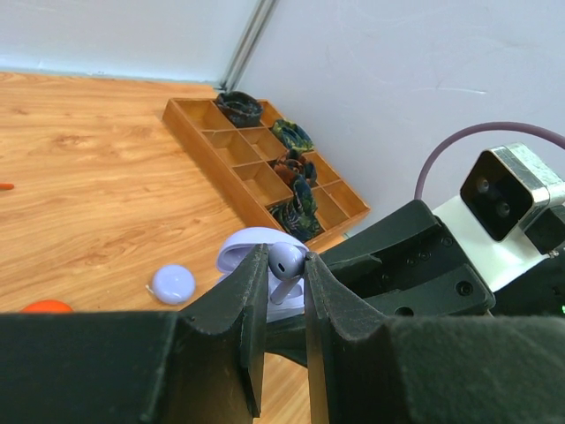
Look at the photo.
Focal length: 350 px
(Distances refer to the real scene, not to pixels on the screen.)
How much distance lies between point (374, 238) and point (41, 117), point to point?
about 50.9 cm
I need the actual distance from point (87, 283) to point (136, 339), not the on-screen one.
about 39.2 cm
How far does point (505, 277) sit from point (151, 283)?
about 35.6 cm
Out of point (505, 277) and point (136, 339), which one is the farther away?
point (505, 277)
